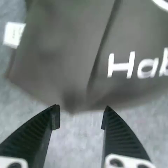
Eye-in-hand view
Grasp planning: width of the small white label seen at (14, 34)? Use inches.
0.6
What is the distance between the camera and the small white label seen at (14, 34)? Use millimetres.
142
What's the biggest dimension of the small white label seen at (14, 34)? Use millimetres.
24
